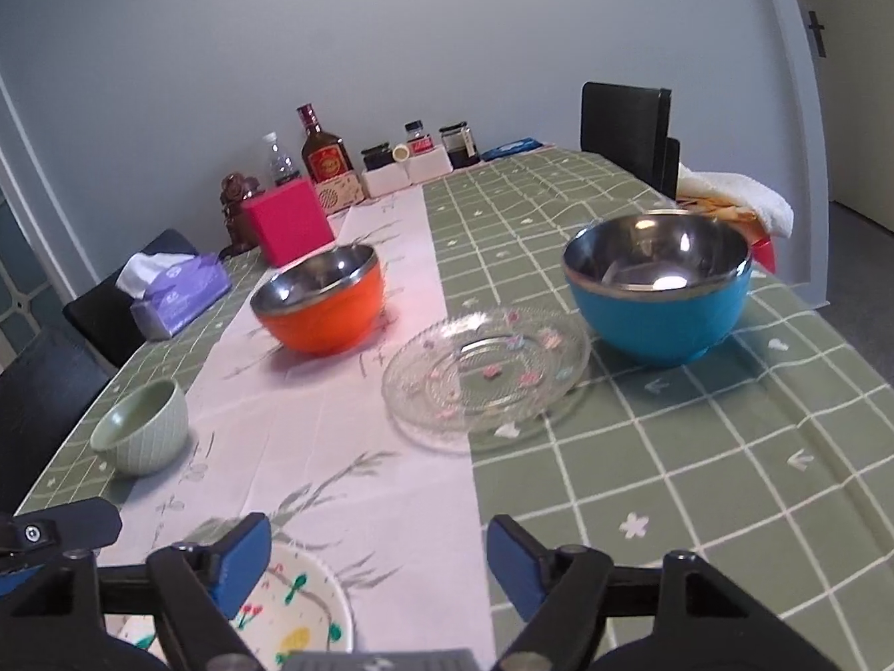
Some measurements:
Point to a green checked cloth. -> (688, 462)
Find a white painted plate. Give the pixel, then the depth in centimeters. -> (298, 612), 23 cm
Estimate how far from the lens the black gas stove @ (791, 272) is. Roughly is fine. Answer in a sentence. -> I can't see the black gas stove here.
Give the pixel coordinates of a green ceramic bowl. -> (141, 435)
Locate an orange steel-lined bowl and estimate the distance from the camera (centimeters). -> (321, 308), 41 cm
